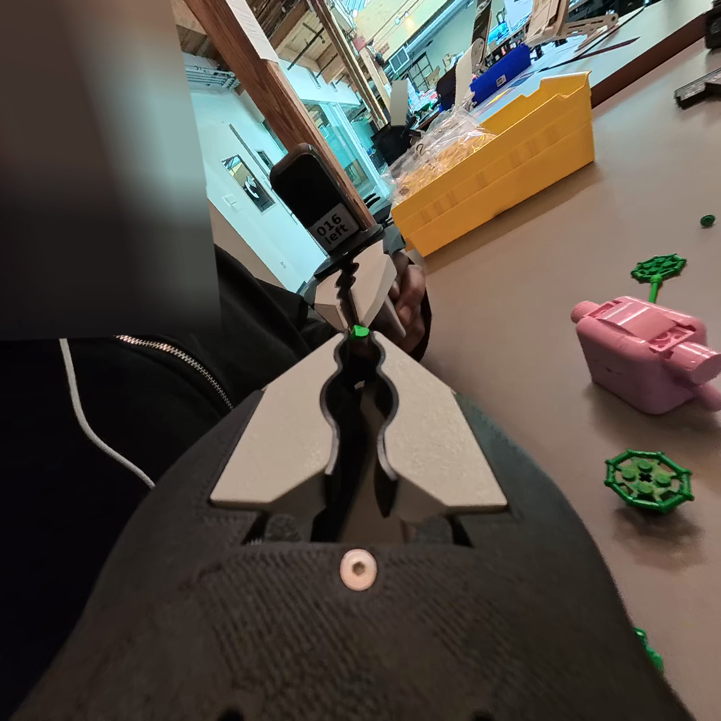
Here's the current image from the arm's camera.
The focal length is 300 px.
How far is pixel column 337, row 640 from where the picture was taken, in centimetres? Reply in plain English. That's 4.3 centimetres.
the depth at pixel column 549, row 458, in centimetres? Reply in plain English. Estimated at 18.4 centimetres.
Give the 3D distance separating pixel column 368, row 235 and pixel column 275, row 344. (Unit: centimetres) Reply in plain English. It comes to 13.6 centimetres.
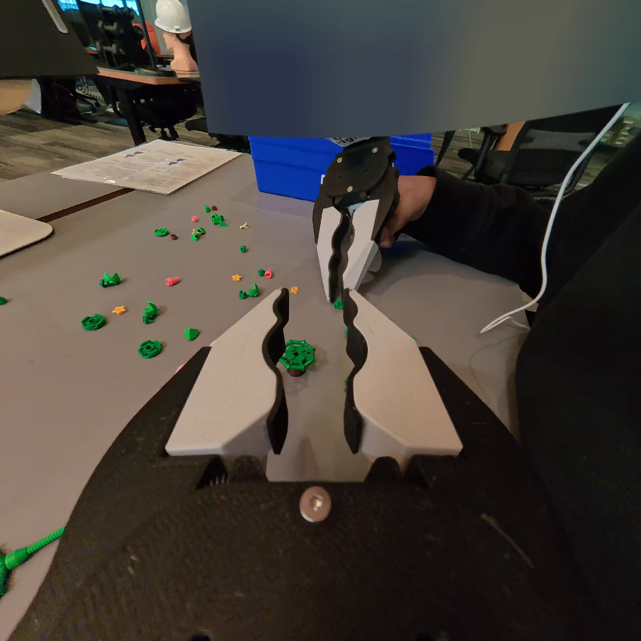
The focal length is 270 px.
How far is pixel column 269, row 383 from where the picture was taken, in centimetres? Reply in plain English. That's 8.0 centimetres.
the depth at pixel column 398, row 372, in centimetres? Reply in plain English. Estimated at 8.4 centimetres.
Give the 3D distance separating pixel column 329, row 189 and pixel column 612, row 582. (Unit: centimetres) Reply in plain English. It comes to 32.5 centimetres.
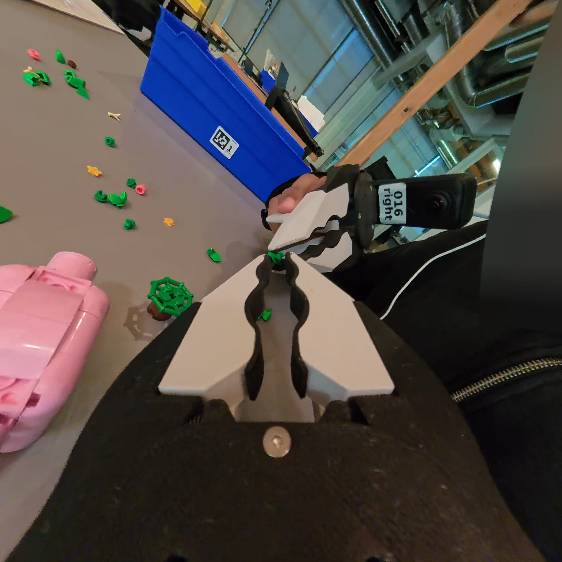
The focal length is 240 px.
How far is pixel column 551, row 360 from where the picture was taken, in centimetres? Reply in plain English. That's 15.6 centimetres.
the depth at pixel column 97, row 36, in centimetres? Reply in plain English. Estimated at 36.2 centimetres.
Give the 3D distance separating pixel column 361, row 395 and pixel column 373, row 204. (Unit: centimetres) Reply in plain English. It comes to 22.7 centimetres.
